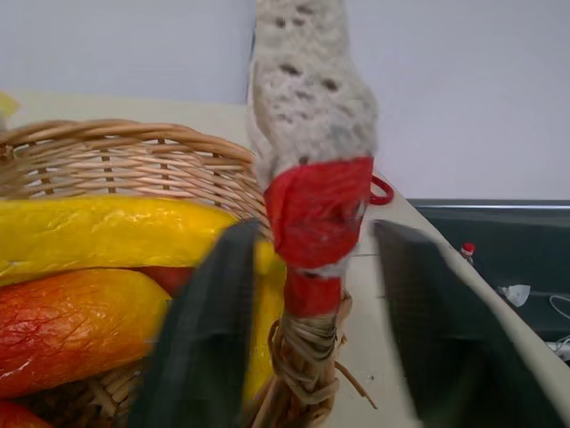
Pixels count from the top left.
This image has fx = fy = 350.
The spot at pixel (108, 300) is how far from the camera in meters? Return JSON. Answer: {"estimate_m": 0.148}
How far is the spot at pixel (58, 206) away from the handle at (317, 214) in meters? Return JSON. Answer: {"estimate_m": 0.133}
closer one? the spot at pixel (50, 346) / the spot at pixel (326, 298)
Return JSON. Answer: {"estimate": "spot at pixel (326, 298)"}
